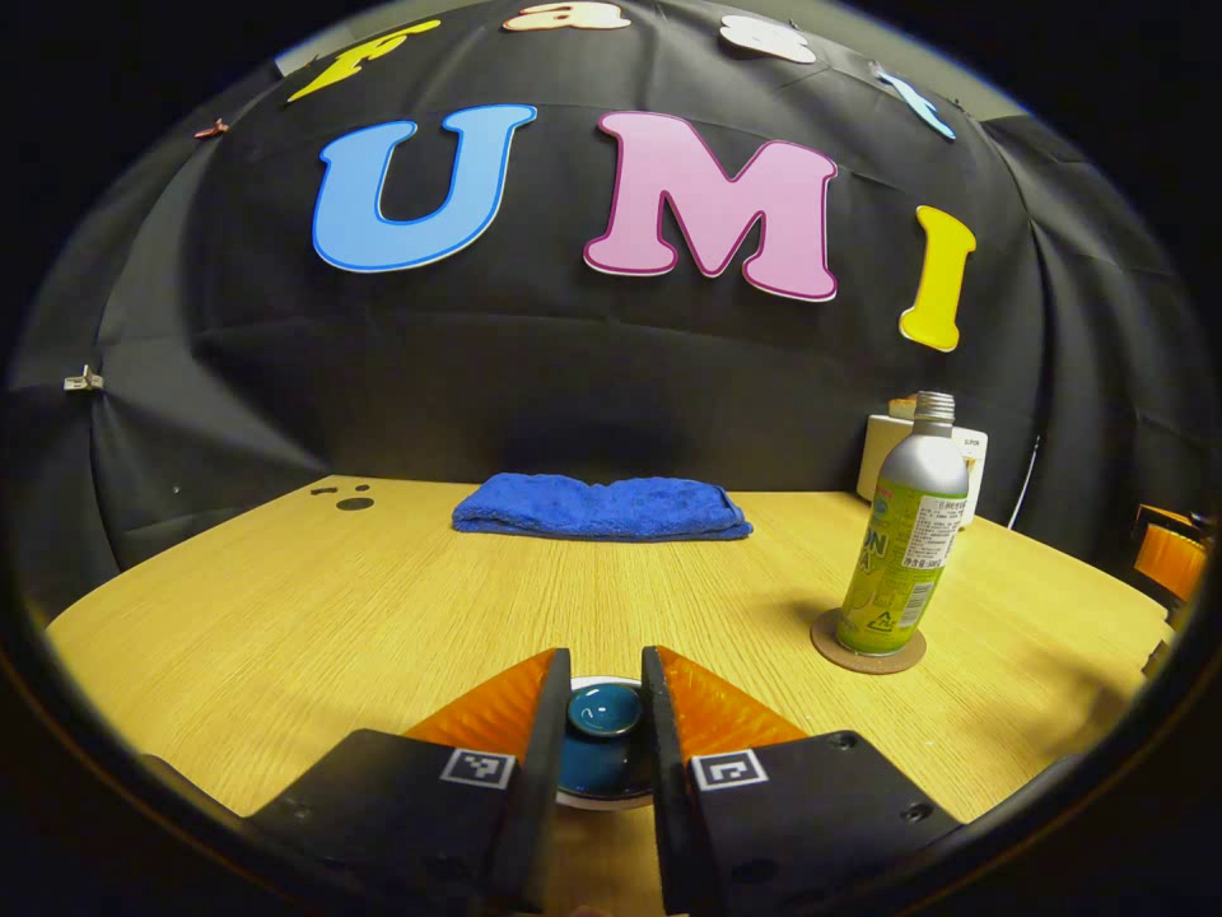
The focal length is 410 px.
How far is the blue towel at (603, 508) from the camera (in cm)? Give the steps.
Actual size ≈ 33.1 cm
Edge pixels: (461, 504), (742, 512)
Size in pixels = √((742 - 461)² + (512 - 504)²) = 281 px
Distance from the camera = focal length × actual size / size in pixels = 410 × 33.1 / 281 = 48.3 cm
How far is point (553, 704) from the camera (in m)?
0.096
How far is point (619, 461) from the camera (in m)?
0.606
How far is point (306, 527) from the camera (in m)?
0.389
